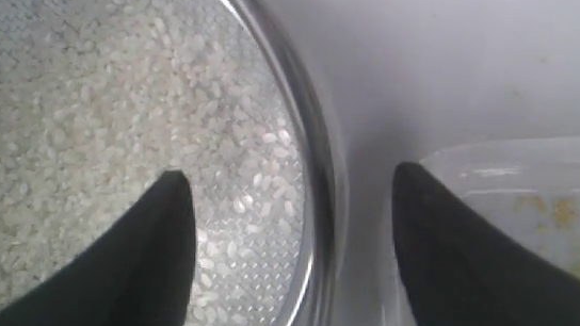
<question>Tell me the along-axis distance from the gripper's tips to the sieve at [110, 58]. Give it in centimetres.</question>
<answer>About 6.5cm along the axis.</answer>
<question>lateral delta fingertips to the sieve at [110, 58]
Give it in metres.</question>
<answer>Something like 0.057m to the left.</answer>
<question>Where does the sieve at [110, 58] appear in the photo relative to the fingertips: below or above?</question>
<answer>The sieve at [110, 58] appears above the fingertips in the photo.</answer>
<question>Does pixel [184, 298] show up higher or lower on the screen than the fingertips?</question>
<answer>Pixel [184, 298] is lower in the picture.</answer>
